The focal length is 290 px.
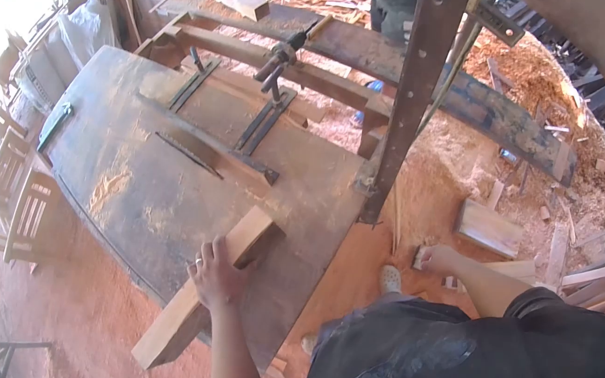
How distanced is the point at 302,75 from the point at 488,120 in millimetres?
713

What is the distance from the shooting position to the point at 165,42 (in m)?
1.168

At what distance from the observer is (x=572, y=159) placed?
743mm

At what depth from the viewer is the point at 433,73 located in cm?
28.9

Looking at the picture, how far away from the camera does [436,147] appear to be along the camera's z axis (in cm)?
146.9

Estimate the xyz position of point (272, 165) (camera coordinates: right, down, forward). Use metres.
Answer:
(-0.081, -0.062, 0.767)

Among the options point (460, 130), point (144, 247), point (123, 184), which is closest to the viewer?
point (144, 247)

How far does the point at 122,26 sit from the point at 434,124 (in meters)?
2.653

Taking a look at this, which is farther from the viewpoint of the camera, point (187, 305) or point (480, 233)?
point (480, 233)

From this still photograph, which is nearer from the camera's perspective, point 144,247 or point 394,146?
point 394,146

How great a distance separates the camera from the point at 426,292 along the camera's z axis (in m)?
1.336

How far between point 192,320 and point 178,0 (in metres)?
1.779

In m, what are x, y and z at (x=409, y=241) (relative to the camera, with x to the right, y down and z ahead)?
(0.536, 0.267, 1.351)

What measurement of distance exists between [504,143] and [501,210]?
850 mm

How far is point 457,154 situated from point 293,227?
1257mm

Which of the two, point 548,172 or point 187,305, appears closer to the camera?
point 187,305

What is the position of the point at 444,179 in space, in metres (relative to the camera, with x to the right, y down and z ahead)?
(0.761, -0.055, 1.401)

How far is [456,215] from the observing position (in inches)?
55.93

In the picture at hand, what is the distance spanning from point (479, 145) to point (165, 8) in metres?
2.178

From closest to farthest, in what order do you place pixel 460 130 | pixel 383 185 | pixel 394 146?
pixel 394 146 → pixel 383 185 → pixel 460 130

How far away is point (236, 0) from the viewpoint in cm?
110.5

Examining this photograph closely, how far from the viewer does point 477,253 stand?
143.8cm

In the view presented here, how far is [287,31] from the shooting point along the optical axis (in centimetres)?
111.4
